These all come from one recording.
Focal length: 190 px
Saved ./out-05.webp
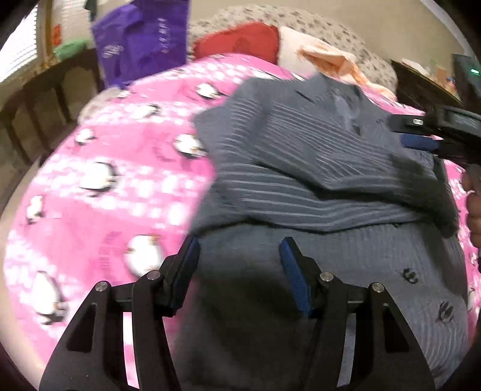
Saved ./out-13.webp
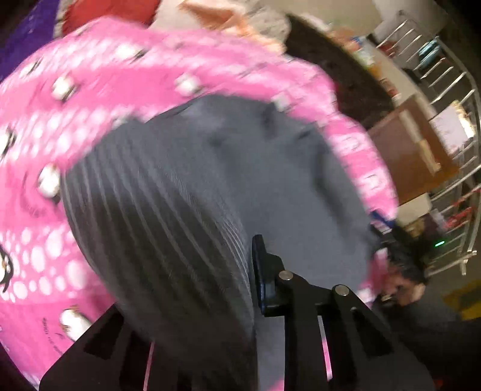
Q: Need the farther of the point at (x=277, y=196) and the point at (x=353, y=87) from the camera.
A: the point at (x=353, y=87)
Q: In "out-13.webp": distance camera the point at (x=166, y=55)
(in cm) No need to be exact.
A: 22 cm
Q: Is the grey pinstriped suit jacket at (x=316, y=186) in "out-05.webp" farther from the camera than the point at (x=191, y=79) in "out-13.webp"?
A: no
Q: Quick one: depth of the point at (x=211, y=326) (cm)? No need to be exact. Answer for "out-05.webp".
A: 10 cm
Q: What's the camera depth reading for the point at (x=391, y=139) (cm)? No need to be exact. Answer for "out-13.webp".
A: 58 cm
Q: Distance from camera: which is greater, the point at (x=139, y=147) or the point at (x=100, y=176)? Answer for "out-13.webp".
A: the point at (x=139, y=147)
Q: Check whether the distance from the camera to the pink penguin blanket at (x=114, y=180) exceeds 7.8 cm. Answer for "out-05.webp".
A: yes
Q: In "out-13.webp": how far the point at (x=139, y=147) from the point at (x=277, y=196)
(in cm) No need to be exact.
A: 15 cm
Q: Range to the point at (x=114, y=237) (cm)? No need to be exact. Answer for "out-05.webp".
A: 13 cm
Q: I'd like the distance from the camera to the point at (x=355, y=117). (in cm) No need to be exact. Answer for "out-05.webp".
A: 26 cm
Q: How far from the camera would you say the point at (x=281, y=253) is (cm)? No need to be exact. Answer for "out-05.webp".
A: 12 cm
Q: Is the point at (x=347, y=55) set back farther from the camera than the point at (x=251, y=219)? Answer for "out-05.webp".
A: yes
